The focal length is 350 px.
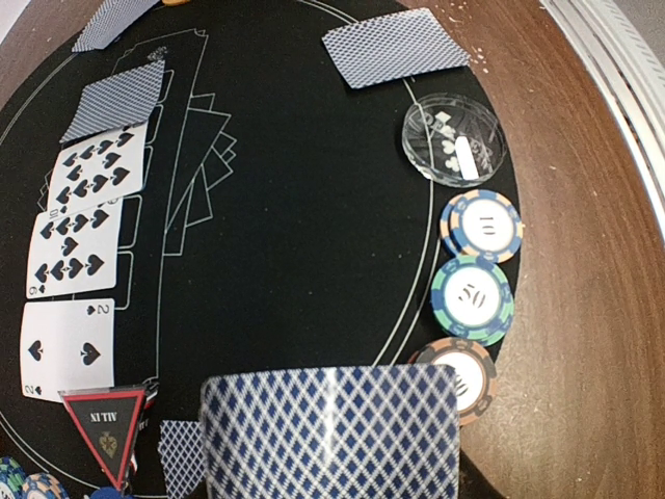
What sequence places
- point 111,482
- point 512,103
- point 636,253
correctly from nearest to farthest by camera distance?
point 111,482 < point 636,253 < point 512,103

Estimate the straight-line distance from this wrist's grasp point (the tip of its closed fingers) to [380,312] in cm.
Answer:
7.6

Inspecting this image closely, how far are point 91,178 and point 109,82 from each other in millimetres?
94

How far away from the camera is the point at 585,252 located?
0.170 metres

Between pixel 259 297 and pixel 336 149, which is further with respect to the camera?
pixel 336 149

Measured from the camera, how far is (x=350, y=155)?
18.5 centimetres

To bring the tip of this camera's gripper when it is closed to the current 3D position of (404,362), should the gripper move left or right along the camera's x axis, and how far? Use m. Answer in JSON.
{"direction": "right", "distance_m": 0.028}

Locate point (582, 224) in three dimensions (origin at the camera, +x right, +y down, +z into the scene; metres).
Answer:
(0.144, -0.022, 0.175)

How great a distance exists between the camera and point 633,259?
167 millimetres

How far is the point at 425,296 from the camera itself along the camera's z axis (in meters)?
0.163

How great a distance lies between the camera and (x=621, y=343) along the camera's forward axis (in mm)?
154

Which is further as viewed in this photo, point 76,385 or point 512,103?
point 512,103

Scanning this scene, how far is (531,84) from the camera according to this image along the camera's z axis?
0.672 feet

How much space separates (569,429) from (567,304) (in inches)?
2.70

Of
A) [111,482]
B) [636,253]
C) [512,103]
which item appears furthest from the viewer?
[512,103]

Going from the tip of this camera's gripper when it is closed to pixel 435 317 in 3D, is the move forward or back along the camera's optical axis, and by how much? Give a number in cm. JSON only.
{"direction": "forward", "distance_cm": 5.8}

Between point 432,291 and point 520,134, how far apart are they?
123 millimetres

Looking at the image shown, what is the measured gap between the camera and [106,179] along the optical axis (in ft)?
0.611

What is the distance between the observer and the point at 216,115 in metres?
0.197

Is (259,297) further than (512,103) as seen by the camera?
No

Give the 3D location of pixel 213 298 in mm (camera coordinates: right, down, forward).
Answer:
(-64, 19, 166)

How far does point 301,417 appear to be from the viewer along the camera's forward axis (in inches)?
2.17

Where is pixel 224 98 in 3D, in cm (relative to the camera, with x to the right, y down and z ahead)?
(-7.6, -10.5, 20.2)

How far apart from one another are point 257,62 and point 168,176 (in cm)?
9.9

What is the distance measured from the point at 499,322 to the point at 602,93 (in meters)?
0.220

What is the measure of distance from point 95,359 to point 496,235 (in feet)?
0.741

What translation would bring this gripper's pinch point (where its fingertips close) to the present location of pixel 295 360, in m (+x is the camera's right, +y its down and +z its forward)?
(-0.022, -0.007, 0.064)
